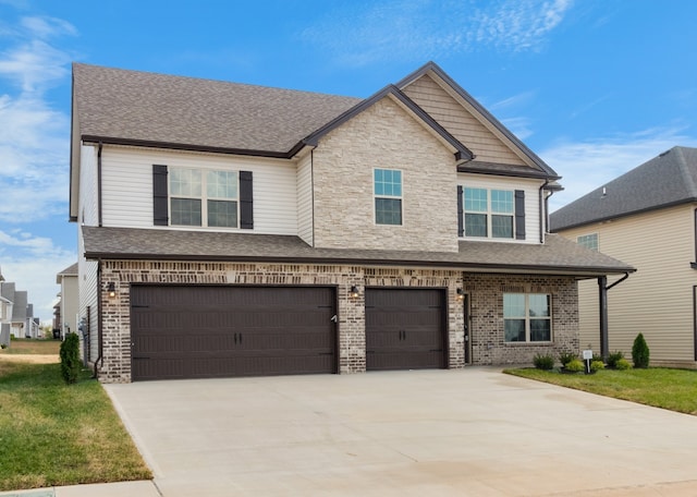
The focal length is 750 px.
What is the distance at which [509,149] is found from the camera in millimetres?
23609

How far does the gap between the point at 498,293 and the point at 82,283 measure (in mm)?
13158

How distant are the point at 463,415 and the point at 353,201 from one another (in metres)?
8.10

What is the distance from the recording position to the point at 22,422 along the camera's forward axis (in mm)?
11055

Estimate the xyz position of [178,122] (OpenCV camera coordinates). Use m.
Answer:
(-4.59, -3.39, 20.30)

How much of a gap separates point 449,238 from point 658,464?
1142cm

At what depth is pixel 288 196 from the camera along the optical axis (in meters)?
20.1

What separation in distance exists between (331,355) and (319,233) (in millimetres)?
3096

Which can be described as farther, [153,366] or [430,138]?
[430,138]

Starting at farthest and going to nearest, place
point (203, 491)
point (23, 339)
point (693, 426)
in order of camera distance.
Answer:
point (23, 339) → point (693, 426) → point (203, 491)

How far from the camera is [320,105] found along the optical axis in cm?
2444

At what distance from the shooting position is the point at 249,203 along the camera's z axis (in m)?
19.6

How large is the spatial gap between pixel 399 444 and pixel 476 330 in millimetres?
11880

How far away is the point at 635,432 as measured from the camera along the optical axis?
12.1m

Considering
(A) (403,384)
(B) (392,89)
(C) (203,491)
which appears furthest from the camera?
(B) (392,89)

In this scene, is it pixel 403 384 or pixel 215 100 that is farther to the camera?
pixel 215 100

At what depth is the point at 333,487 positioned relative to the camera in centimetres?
811

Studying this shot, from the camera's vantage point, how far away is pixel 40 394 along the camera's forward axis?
47.9 ft

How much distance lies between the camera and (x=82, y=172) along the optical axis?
2366cm

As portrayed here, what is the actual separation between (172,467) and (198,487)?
102cm

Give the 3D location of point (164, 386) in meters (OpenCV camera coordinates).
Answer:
(-3.90, 2.92, 15.98)

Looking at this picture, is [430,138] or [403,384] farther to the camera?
[430,138]

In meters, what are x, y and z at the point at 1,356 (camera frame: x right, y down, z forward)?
(-13.43, 4.20, 29.16)
